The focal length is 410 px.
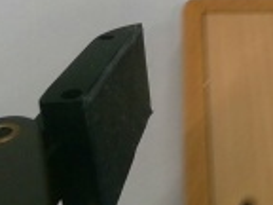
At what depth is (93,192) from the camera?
0.083 meters

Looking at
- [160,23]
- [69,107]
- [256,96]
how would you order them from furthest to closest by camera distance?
1. [160,23]
2. [256,96]
3. [69,107]

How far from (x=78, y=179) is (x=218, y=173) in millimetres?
88

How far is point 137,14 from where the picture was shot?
0.641 feet

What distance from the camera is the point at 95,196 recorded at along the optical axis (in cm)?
8.4

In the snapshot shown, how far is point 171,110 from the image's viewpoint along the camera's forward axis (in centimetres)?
17.2

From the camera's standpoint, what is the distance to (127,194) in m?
0.160

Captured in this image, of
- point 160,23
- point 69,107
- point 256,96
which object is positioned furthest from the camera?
point 160,23

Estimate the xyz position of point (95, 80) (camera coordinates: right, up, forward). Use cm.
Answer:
(-0.7, 0.4, 8.3)

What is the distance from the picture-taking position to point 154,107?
17.4 cm

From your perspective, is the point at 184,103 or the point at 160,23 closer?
the point at 184,103

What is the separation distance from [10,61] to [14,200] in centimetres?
13.5

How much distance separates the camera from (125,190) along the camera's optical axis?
0.528 feet

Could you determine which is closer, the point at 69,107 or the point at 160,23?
the point at 69,107

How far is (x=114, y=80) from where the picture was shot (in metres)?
0.089

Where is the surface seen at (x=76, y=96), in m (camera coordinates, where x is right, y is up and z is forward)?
(-0.010, 0.001, 0.080)

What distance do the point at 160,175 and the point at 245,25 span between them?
80 millimetres

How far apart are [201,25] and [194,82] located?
0.102 feet

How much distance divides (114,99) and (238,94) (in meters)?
0.096

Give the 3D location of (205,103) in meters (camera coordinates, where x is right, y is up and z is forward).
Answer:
(0.029, -0.001, 0.171)

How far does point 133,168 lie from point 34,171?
9.7cm

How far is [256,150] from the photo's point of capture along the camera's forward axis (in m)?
0.160

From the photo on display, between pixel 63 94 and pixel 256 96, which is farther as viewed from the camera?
pixel 256 96
